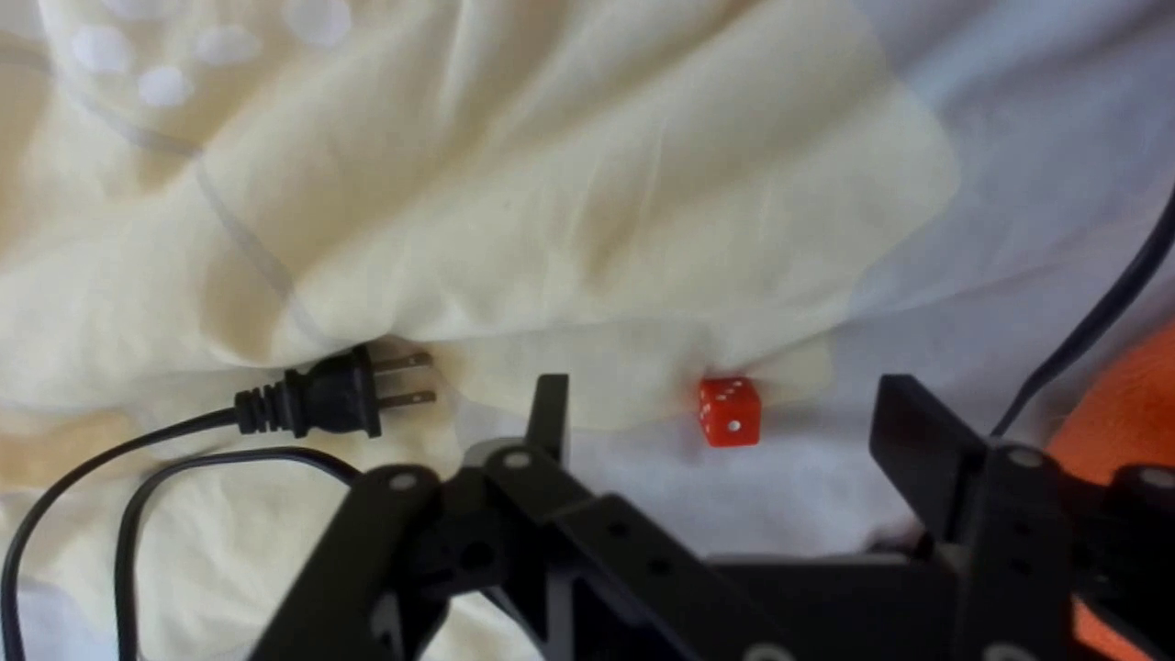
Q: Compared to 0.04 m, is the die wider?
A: No
